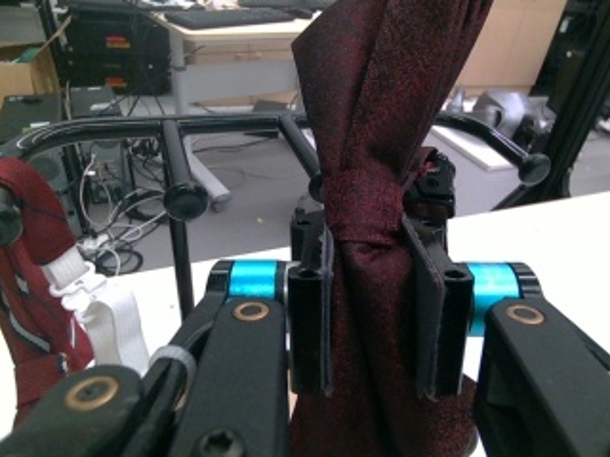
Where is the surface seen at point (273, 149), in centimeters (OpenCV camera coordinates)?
(-15.2, -39.2, 204.9)

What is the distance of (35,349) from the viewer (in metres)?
0.153

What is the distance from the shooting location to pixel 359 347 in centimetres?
8.5

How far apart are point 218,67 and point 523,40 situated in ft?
8.073

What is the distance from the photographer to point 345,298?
8.6 centimetres

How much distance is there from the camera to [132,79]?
2412 millimetres

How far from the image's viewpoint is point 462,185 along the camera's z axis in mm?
1925

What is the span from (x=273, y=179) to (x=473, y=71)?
6.688 feet

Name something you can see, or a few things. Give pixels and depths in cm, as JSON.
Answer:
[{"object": "white strap", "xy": [115, 326], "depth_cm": 13.8}, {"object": "dark red necktie", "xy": [378, 115], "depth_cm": 7.7}]

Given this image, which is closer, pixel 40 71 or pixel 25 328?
pixel 25 328

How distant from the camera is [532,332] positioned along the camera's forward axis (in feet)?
0.203

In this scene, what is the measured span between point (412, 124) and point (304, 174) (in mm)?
1787

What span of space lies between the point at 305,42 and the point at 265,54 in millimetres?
1867

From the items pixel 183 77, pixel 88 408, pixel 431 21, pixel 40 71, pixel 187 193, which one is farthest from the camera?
pixel 40 71

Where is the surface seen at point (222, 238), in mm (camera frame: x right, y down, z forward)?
(-283, 36, 1435)

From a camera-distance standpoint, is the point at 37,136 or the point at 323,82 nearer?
the point at 323,82

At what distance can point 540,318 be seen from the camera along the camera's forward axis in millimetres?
65

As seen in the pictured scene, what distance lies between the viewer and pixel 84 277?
0.144 metres
